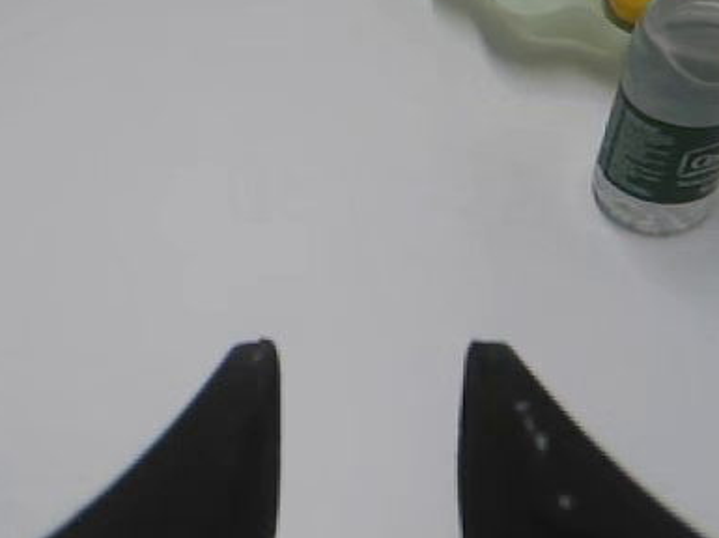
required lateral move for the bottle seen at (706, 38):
Right.
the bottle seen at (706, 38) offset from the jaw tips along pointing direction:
0.261 metres.
